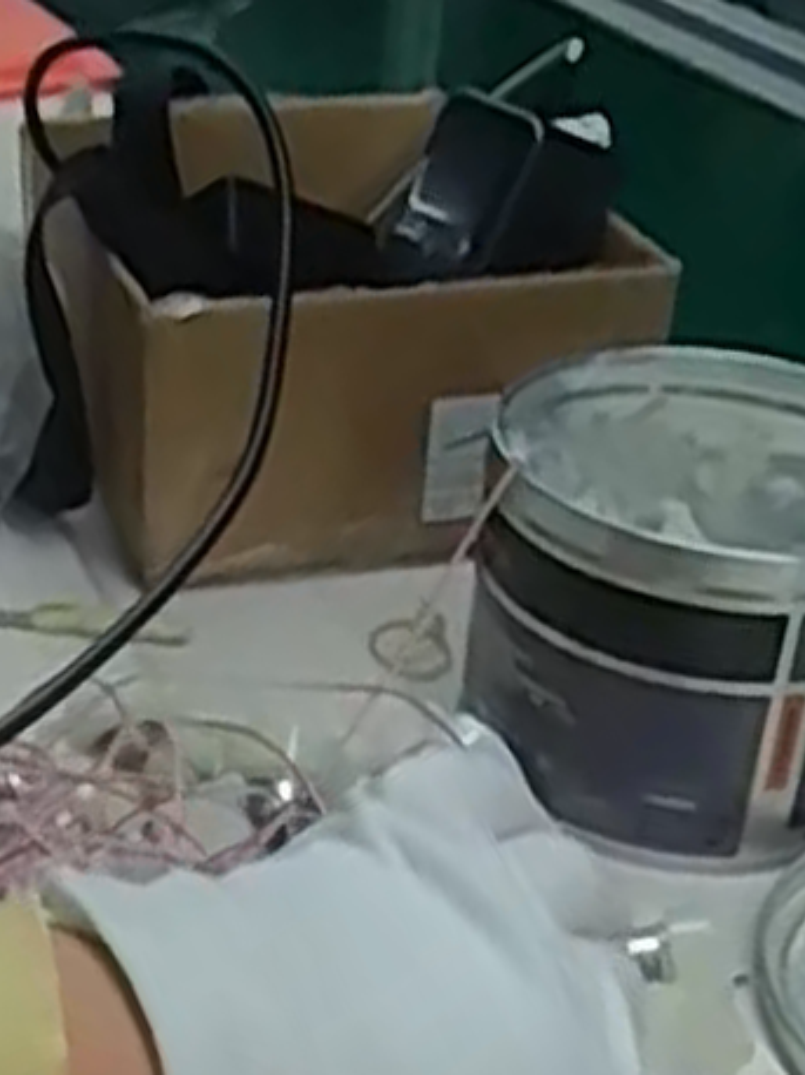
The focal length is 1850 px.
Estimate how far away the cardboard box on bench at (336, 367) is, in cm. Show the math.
Opposite edges: (52, 276), (678, 276)
True span ≈ 23.5 cm
Apparent span = 678 − 52 = 626 px
Depth = focal length × true span ÷ apparent span = 1850 × 23.5 ÷ 626 = 69.4 cm
